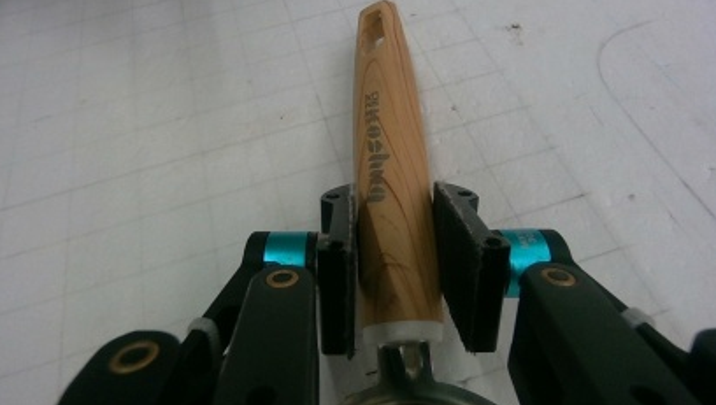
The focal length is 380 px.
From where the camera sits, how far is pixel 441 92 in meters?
0.147

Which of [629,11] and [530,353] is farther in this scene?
[629,11]

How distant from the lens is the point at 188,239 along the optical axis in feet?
0.411

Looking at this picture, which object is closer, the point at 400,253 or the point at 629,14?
the point at 400,253

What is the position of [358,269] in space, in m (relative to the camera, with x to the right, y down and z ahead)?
(0.000, 0.015, 0.087)

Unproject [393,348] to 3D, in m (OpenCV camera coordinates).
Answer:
(0.007, 0.030, 0.079)

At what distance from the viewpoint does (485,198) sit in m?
0.125

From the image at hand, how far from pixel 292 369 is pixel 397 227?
0.044 metres

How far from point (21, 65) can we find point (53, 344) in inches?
5.27

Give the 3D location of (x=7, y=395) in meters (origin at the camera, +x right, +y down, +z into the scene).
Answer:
(-0.098, 0.054, 0.106)

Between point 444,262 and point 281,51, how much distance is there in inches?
4.82

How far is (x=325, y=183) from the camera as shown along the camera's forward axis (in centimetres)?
13.2

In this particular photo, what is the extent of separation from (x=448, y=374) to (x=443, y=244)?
0.040m

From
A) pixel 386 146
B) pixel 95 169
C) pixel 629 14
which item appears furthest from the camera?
pixel 629 14

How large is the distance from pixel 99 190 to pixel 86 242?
0.81 inches

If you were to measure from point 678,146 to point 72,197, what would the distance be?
213 mm

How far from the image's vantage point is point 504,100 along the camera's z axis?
0.144m

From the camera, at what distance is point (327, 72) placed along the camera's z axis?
156 mm

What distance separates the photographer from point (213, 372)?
0.199ft

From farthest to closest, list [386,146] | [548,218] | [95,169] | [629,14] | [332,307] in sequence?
1. [629,14]
2. [95,169]
3. [548,218]
4. [386,146]
5. [332,307]

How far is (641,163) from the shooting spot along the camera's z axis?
128 mm

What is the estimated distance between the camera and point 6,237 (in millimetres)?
130

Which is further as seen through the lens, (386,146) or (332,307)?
(386,146)
